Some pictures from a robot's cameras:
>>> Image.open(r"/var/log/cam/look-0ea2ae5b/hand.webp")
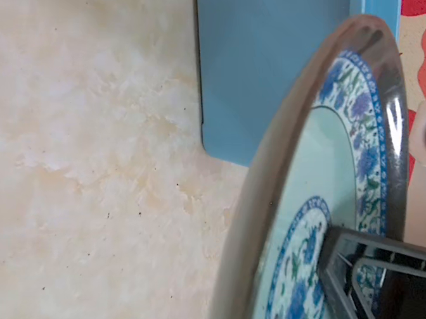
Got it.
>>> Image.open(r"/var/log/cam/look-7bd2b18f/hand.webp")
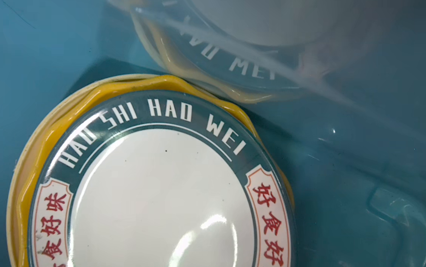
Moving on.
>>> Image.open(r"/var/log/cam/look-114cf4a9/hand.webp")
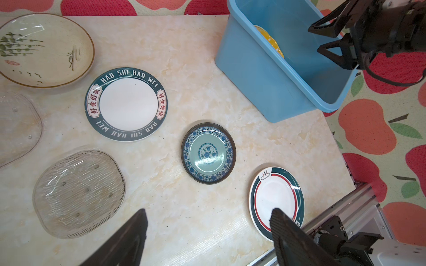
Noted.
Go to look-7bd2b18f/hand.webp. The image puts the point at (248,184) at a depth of 15.1 centimeters.
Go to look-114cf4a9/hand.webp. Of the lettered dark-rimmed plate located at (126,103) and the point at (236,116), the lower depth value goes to the lettered dark-rimmed plate located at (126,103).
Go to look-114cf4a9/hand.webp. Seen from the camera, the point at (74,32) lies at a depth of 36.7 centimeters.
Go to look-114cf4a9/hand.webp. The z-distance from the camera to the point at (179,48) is 46.1 centimeters.
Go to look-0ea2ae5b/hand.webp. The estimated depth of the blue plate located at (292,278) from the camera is 13.2 centimeters.
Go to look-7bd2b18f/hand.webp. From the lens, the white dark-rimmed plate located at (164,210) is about 16.9 centimeters away.
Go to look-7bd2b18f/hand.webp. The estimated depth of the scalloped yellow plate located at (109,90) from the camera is 17.1 centimeters.
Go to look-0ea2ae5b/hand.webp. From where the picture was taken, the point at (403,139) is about 17.1 centimeters away.
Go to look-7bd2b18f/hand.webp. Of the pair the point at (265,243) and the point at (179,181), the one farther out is the point at (179,181).
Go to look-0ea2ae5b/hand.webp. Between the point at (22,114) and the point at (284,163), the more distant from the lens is the point at (22,114).
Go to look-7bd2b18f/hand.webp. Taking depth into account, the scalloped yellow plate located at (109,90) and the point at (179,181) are 7.2 centimeters apart.
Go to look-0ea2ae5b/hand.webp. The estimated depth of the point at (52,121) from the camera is 31.4 centimeters.
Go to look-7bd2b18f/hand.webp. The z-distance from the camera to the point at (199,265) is 16.0 centimeters.
